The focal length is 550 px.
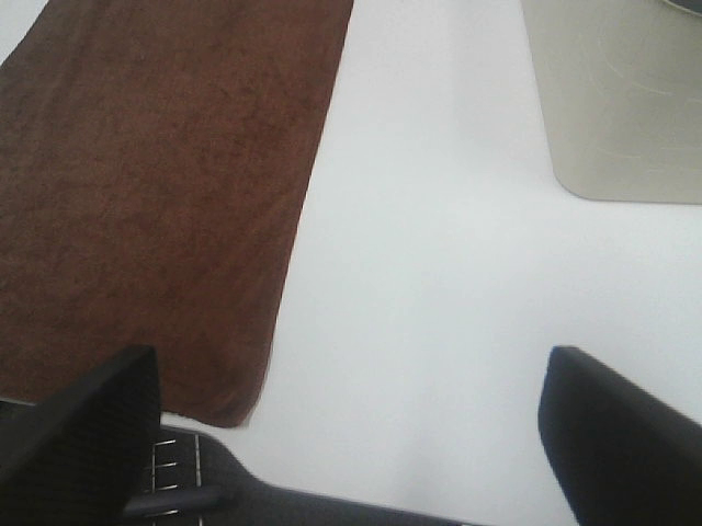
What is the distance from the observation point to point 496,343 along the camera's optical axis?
384 millimetres

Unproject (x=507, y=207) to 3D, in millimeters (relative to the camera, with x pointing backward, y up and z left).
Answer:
(-448, 30, -127)

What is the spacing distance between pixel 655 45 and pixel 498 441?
25.8cm

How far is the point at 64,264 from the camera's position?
0.42 metres

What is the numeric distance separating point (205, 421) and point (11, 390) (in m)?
0.14

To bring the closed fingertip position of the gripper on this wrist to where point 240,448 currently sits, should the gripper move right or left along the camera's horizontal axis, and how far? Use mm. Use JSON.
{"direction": "left", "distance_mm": 71}

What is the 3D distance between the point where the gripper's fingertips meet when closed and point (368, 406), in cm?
25.2

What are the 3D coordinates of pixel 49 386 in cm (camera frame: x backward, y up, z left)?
(-37.6, -9.7, 20.4)

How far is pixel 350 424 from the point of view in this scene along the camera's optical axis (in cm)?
35.5

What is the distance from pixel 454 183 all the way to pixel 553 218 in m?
0.08

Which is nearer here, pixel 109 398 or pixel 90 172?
pixel 109 398

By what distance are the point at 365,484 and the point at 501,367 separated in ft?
0.39

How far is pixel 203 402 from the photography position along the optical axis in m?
0.37

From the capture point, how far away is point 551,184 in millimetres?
461

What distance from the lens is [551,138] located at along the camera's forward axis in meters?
0.48

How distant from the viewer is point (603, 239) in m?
0.43

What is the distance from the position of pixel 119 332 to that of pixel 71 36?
13.15 inches

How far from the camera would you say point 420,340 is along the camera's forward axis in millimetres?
385

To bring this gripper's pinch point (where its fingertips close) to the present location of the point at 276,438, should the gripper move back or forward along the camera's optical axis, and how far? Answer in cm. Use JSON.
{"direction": "forward", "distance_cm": 23.3}

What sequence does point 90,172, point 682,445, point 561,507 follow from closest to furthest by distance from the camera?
point 682,445
point 561,507
point 90,172

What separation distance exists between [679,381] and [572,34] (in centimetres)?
26.6

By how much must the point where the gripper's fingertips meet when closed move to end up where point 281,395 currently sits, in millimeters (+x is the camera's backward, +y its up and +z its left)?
(-245, -69, 47)

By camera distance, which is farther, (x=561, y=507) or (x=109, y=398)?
(x=561, y=507)

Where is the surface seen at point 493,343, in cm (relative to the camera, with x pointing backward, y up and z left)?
(-38.4, -6.9, -9.9)

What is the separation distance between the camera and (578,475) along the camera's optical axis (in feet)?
0.34

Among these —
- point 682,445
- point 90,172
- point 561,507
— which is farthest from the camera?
point 90,172
